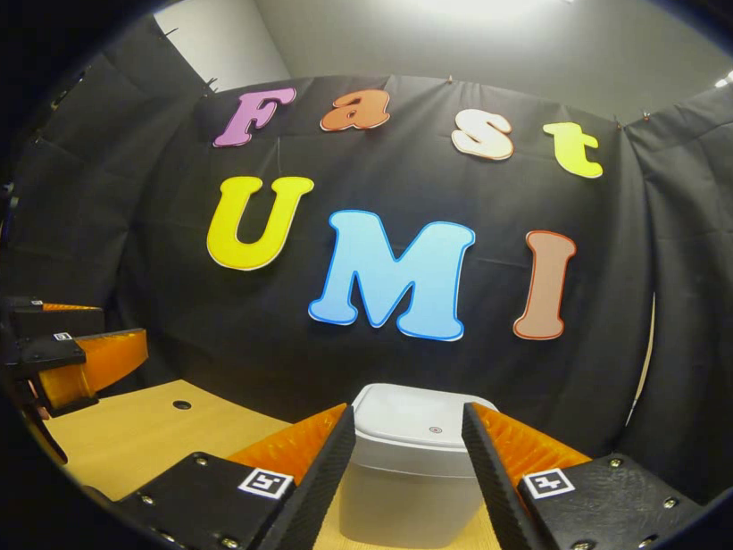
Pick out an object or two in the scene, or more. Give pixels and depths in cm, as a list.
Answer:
- bin [408,484]: 23.4 cm

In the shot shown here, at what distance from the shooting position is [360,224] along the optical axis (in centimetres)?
68.2

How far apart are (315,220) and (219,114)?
680mm

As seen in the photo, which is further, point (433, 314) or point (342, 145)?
point (342, 145)

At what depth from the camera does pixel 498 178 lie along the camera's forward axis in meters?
0.657

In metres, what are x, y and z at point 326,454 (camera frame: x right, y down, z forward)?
(-0.021, 0.084, 0.096)

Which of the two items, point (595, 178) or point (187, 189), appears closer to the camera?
point (595, 178)

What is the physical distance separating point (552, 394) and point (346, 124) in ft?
3.451

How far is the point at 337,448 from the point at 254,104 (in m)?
1.134

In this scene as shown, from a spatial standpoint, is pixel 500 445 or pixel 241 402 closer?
pixel 500 445

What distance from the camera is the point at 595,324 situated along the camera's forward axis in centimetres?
55.8

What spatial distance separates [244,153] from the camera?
788 millimetres

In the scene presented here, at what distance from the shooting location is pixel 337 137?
0.754 meters

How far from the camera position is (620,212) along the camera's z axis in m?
0.569

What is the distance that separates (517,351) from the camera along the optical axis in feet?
1.936

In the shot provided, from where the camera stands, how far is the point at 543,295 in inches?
23.51

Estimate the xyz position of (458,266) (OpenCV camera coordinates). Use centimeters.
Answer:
(20.9, -2.3, 62.3)

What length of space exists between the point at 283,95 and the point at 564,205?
1.026m
